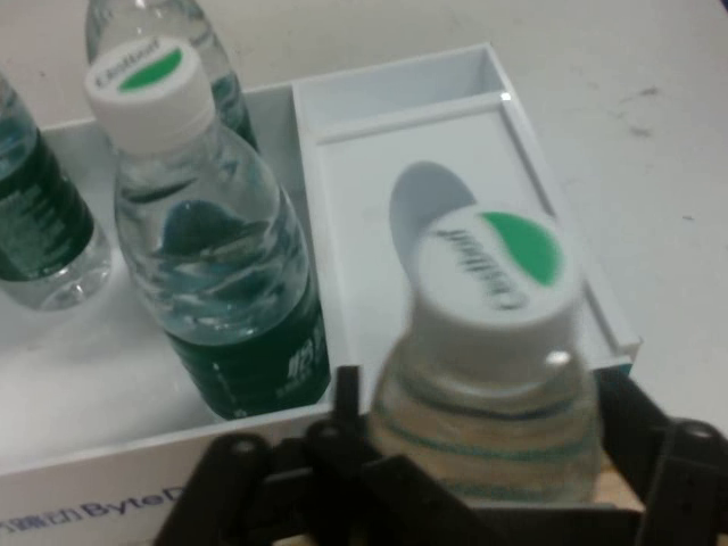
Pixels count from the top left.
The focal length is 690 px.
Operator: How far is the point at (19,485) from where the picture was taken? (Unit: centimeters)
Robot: 24.3 centimeters
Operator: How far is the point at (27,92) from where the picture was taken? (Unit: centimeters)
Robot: 52.1 centimeters
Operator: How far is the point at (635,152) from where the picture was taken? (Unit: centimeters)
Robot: 40.8 centimeters
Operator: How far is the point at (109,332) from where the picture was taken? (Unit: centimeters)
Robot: 36.5 centimeters
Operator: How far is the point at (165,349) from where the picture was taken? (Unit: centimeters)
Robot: 35.4 centimeters
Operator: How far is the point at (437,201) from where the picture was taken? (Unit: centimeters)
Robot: 29.7 centimeters
